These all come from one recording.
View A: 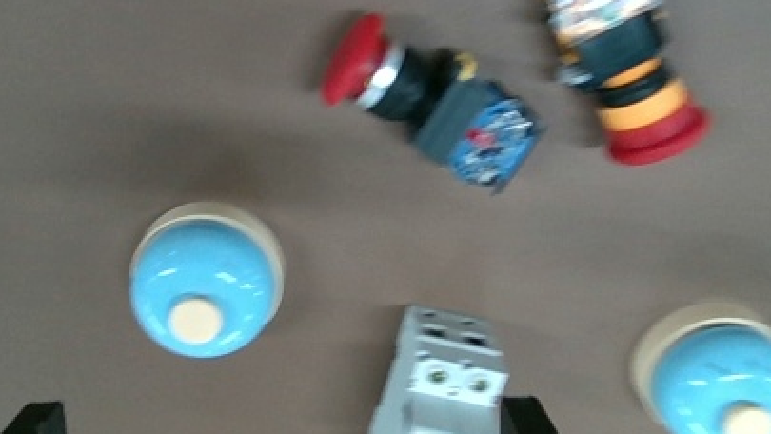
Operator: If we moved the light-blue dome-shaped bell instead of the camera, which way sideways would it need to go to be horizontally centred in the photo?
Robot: Left
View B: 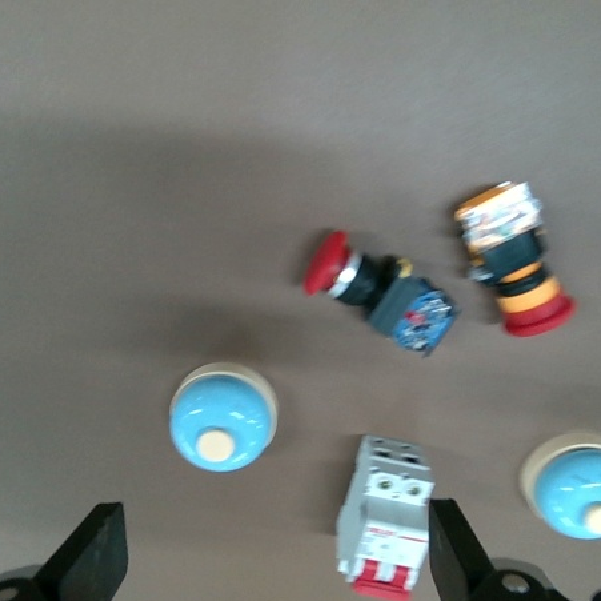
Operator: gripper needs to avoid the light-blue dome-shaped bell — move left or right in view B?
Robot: Left
